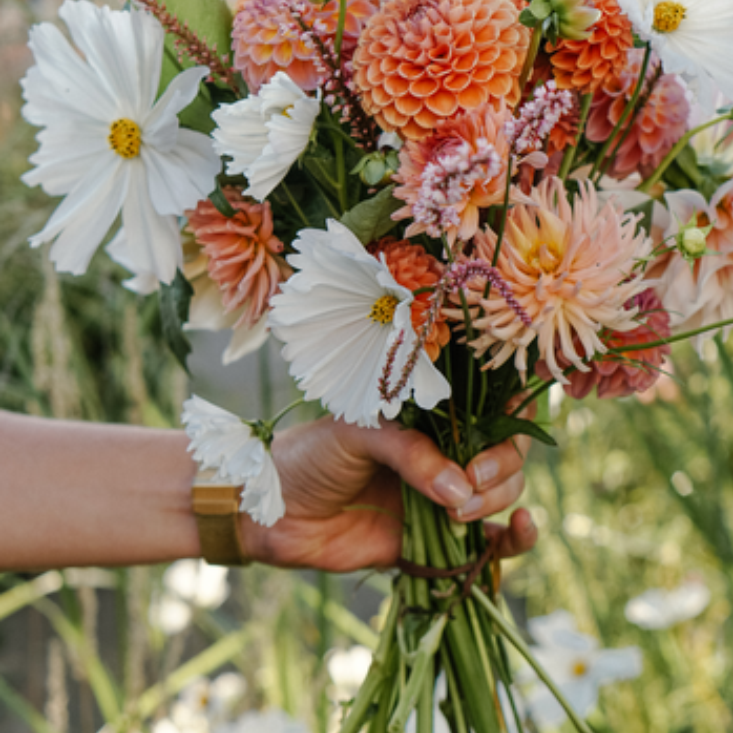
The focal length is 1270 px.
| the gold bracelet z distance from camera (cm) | 66.5 |
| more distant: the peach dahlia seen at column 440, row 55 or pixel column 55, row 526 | pixel column 55, row 526 |
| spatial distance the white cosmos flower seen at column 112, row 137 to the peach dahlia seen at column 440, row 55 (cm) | 15.2 |
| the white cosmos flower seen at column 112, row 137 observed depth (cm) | 53.3 |
